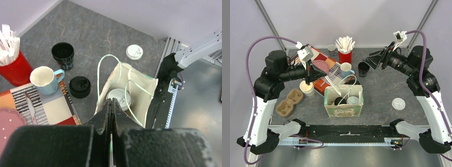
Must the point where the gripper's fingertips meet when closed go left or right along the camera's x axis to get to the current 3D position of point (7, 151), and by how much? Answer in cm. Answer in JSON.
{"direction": "left", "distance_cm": 2.3}

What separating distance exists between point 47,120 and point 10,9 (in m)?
0.54

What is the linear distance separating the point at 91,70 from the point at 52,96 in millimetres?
208

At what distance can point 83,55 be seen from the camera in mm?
695

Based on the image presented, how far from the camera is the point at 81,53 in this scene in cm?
69.6

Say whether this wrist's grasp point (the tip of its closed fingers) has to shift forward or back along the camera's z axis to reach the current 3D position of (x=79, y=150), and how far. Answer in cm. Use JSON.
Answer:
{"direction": "back", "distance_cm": 11.5}

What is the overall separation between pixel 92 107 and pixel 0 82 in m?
0.40

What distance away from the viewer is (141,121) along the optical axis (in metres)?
0.34

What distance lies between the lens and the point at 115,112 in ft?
0.33

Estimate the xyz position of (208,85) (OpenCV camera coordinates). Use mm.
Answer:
(510, 10, 720)

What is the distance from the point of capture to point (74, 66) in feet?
2.15

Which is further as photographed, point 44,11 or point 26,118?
point 44,11

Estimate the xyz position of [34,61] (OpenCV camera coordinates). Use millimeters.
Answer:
(-370, -106, 638)

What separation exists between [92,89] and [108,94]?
15.3 cm

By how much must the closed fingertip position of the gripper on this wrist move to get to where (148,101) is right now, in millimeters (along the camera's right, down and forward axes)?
(93, 28, 208)

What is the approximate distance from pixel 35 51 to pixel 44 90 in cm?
27.2

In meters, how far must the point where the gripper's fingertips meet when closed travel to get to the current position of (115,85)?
0.33

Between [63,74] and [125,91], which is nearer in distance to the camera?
[125,91]

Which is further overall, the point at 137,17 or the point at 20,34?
the point at 137,17

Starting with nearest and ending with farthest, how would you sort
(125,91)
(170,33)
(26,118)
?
(125,91)
(26,118)
(170,33)

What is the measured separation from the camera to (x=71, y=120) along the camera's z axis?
1.760 feet

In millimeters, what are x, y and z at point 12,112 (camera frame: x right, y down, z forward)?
(-383, 107, 511)

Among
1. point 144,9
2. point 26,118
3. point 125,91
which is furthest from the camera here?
point 144,9

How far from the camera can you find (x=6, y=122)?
1.627 ft

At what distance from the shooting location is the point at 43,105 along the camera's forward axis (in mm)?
551

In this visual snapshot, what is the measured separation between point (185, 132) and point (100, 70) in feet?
2.12

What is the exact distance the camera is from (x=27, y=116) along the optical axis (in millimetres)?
523
